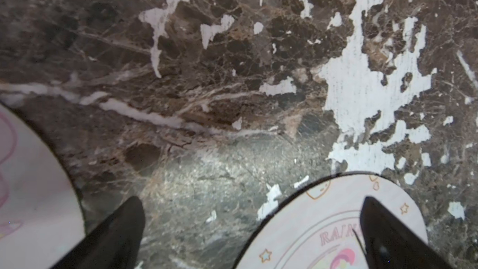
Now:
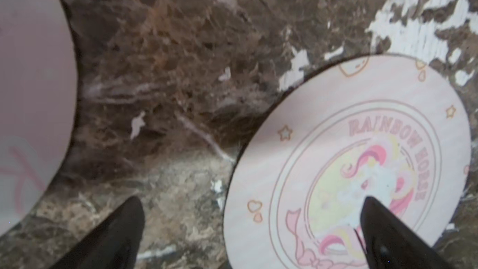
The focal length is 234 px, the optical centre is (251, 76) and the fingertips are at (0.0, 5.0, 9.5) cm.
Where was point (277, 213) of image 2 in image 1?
out of view
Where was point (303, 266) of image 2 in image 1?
out of view
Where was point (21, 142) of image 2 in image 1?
out of view
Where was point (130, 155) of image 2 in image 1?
out of view
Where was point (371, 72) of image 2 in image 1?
[333, 191]
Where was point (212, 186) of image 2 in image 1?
out of view
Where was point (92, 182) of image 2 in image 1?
out of view
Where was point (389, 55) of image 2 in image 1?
[347, 175]
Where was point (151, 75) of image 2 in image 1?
[148, 230]
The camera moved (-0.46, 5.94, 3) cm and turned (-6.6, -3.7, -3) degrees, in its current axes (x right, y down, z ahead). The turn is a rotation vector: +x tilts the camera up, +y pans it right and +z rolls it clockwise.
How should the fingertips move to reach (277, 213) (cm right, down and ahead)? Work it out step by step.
Match in image 1: out of view, so can't triangulate
Estimated depth ≈ 14.1 cm
Right of the camera ≈ 1.6 cm
Down from the camera ≈ 7.8 cm
Offset = (right, down, depth) - fingertips = (1.6, 7.8, 14.1) - (0.0, 5.0, 9.5) = (1.6, 2.8, 4.6) cm
Would closing now pinch that exact spot? no
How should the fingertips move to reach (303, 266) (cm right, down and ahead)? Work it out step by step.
Match in image 1: out of view, so can't triangulate
Estimated depth ≈ 15.6 cm
Right of the camera ≈ 3.5 cm
Down from the camera ≈ 11.9 cm
Offset = (right, down, depth) - fingertips = (3.5, 11.9, 15.6) - (0.0, 5.0, 9.5) = (3.5, 6.9, 6.1) cm
Would closing now pinch that exact spot? no
